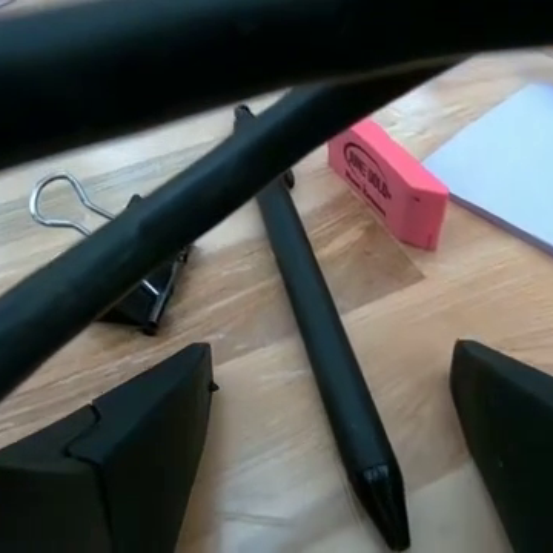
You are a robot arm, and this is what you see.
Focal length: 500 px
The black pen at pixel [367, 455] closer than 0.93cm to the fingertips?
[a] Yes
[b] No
[b]
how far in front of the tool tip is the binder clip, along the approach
1.0cm
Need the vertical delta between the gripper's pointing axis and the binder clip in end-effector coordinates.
Up by 0.9cm
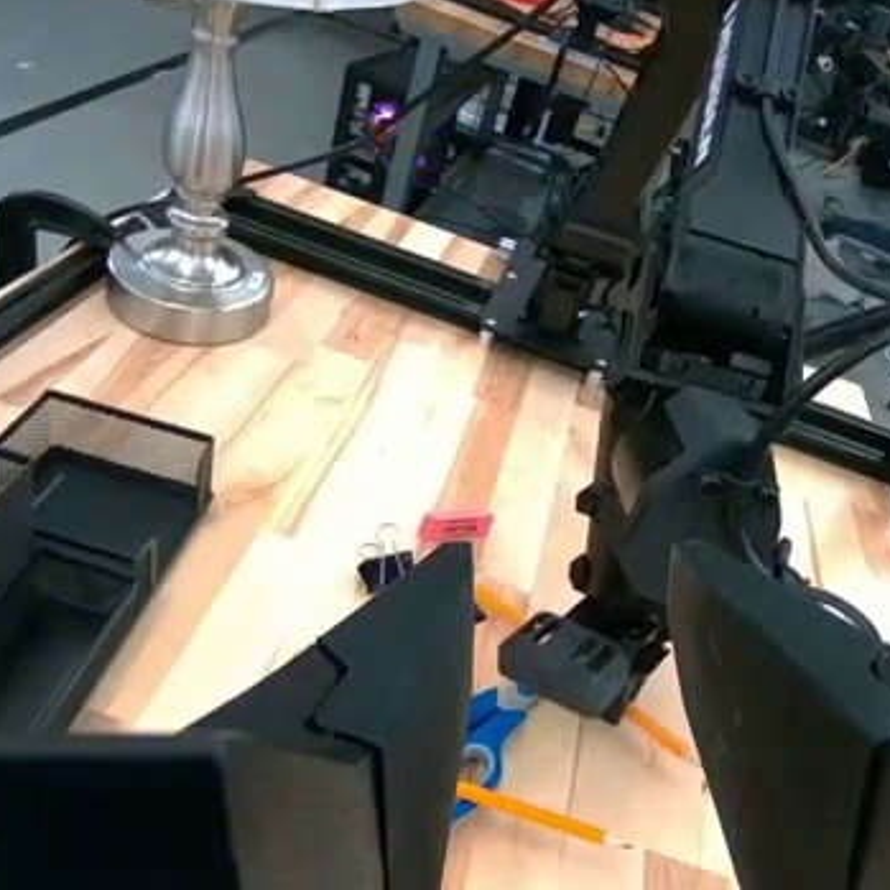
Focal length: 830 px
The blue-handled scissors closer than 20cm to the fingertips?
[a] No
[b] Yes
[a]
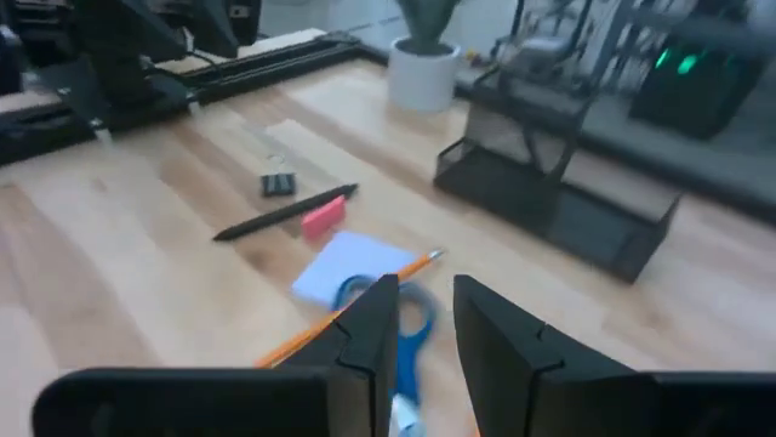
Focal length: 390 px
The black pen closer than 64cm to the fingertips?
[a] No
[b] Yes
[b]
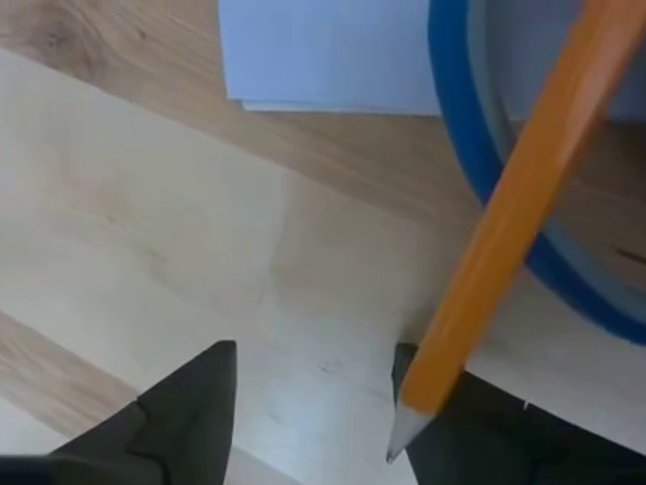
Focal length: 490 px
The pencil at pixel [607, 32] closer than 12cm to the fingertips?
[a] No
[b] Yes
[b]
